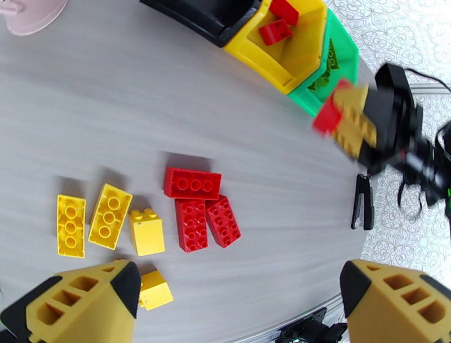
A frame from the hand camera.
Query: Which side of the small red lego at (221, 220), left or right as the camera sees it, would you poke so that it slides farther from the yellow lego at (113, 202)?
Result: left
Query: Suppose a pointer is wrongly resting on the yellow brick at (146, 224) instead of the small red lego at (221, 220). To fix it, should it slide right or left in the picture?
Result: right
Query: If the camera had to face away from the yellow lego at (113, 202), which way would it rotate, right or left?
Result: right
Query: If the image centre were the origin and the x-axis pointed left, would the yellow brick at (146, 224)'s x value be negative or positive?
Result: positive
